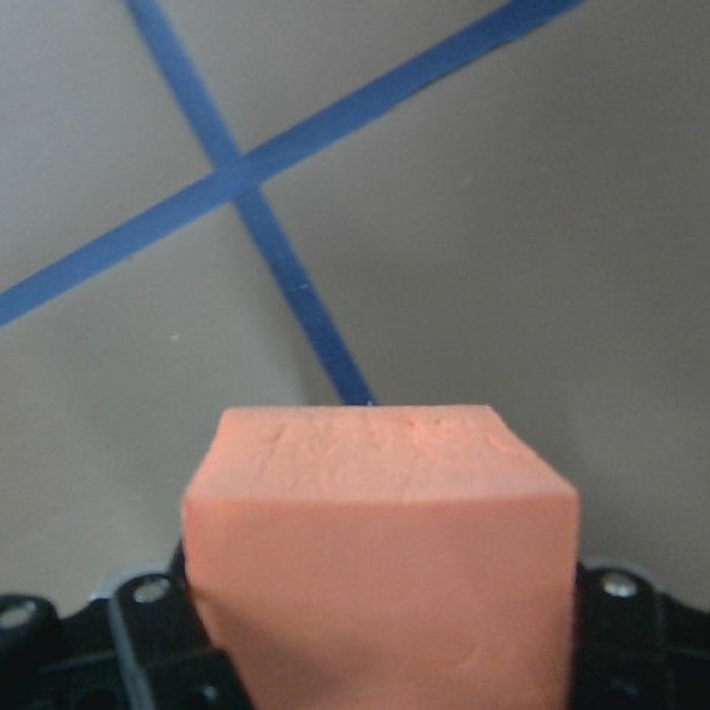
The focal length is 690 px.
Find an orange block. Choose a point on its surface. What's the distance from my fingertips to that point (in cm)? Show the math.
Where the fingertips would meet: at (363, 520), depth ≈ 15.9 cm
Orange block: at (382, 553), depth ≈ 11.5 cm
Forward = object depth − fingertip depth = 11.5 − 15.9 = -4.4 cm
Right of the fingertips ≈ 0.0 cm
Down from the fingertips ≈ -0.5 cm
Distance = √(forward² + right² + down²) = √((-4.4)² + 0.0² + (-0.5)²) = 4.4 cm
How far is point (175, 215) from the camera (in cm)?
21.7
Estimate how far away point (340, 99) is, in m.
0.204
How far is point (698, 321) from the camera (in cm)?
19.8
